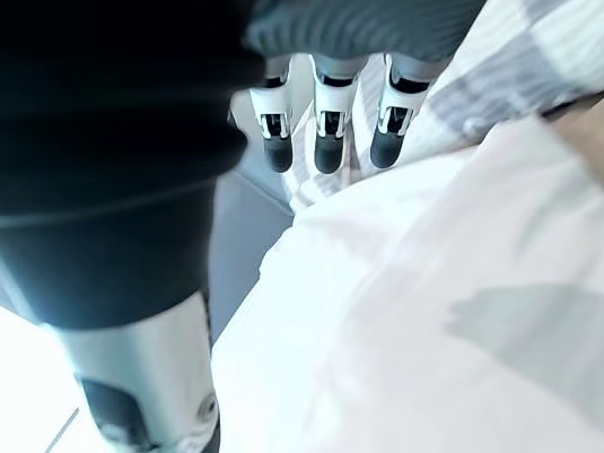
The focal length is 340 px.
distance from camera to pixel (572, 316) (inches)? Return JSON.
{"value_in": 7.4}
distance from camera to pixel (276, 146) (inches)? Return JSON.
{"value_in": 7.4}
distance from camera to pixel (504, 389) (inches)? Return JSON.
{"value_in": 7.2}
